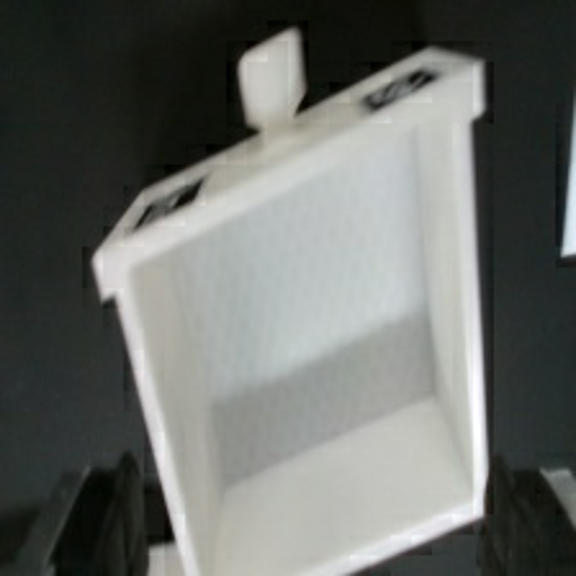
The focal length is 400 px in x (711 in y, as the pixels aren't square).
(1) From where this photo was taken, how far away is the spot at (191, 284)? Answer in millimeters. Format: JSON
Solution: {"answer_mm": 164}
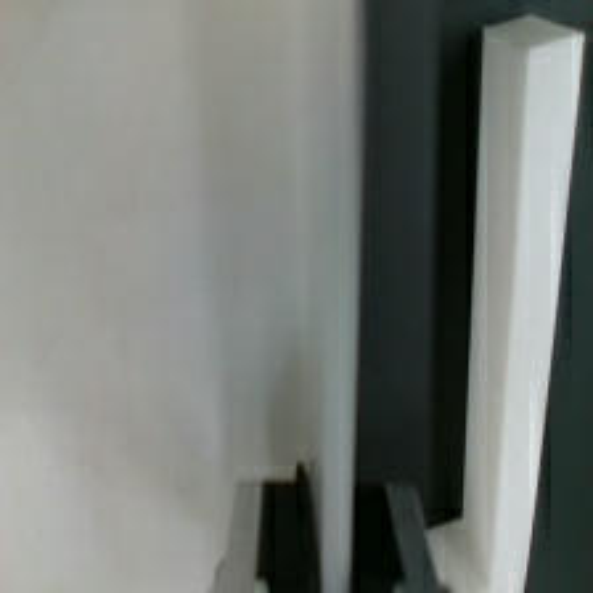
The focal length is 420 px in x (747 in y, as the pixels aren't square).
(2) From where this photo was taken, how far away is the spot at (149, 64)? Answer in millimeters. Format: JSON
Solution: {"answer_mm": 123}
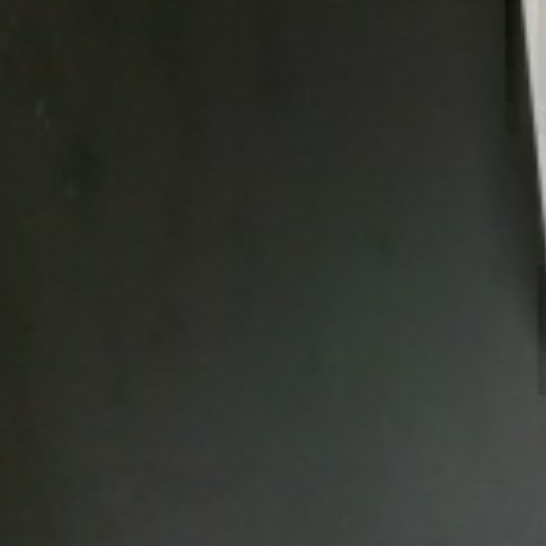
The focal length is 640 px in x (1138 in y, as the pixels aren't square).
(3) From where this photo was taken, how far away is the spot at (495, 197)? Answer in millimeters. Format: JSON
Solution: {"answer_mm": 184}
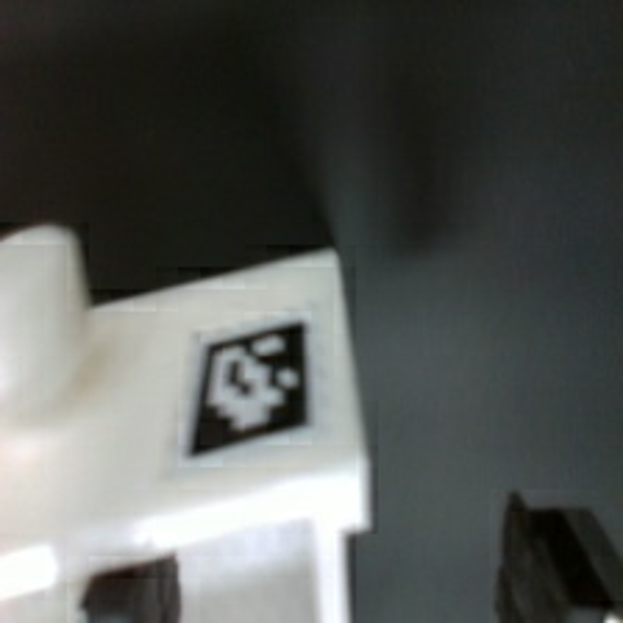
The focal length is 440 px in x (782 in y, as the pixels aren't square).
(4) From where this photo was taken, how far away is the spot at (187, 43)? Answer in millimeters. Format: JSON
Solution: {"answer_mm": 107}
